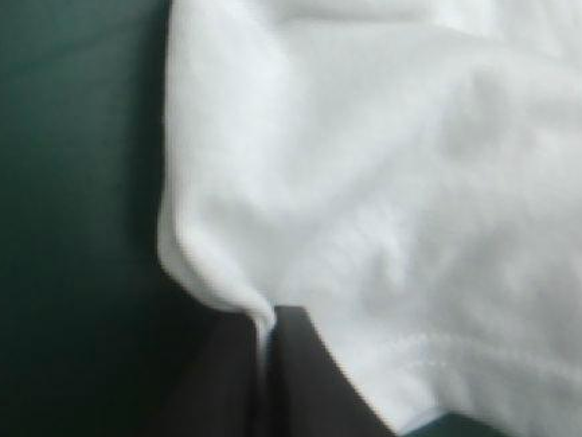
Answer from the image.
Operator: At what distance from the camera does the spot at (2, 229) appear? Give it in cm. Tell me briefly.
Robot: In this image, the depth of the spot at (2, 229) is roughly 12 cm.
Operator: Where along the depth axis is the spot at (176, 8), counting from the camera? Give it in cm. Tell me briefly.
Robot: In camera coordinates, the spot at (176, 8) has a depth of 13 cm.
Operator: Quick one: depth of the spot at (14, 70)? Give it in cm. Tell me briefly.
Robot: The depth of the spot at (14, 70) is 12 cm.
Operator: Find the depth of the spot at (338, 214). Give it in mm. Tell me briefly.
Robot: From the lens, the spot at (338, 214) is about 139 mm away.
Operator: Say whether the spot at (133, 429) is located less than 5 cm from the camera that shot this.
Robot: No
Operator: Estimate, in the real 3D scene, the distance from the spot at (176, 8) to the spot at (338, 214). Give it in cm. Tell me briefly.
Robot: The distance from the spot at (176, 8) to the spot at (338, 214) is 5 cm.
